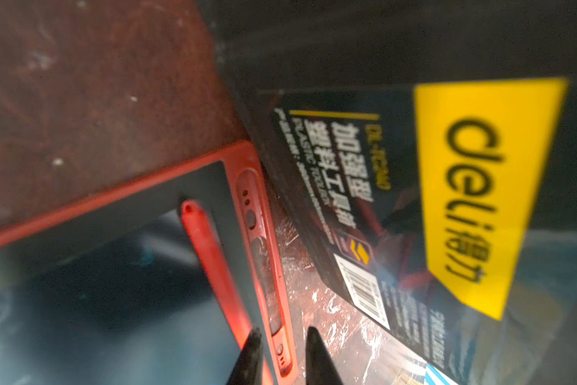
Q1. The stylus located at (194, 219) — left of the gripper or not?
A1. yes

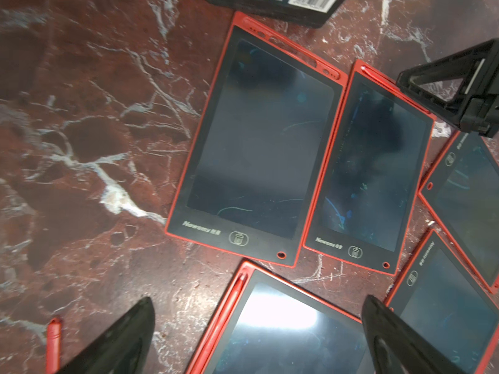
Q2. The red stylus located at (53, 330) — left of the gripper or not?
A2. yes

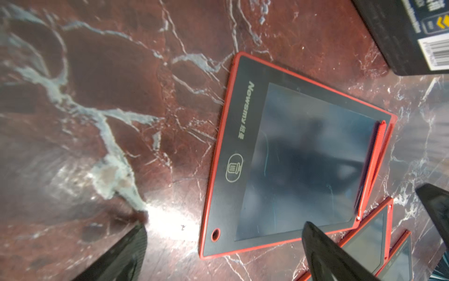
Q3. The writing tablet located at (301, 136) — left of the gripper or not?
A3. no

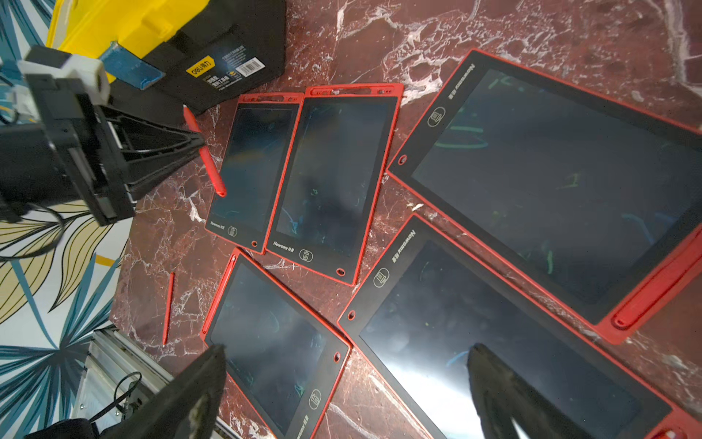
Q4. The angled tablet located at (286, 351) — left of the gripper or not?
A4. yes

